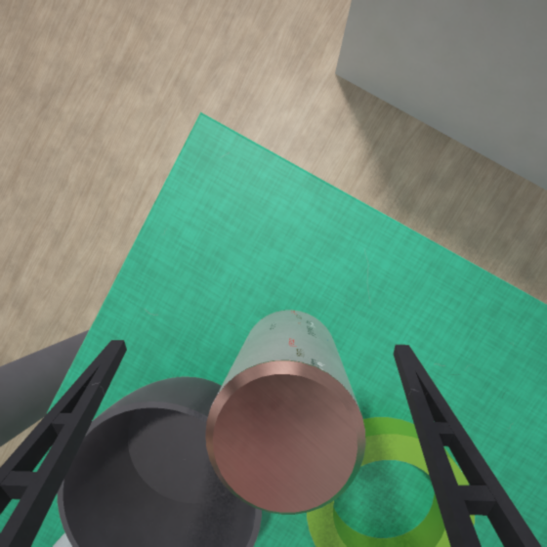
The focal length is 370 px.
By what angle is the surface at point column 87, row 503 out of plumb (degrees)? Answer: 3°
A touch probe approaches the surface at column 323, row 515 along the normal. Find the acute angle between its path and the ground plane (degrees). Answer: 90°
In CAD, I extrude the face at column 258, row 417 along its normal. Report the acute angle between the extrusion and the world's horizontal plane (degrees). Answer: 90°
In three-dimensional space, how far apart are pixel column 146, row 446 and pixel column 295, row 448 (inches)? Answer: 7.1 in
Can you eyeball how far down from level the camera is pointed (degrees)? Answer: 84°
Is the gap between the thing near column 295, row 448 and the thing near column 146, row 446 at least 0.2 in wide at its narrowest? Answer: yes
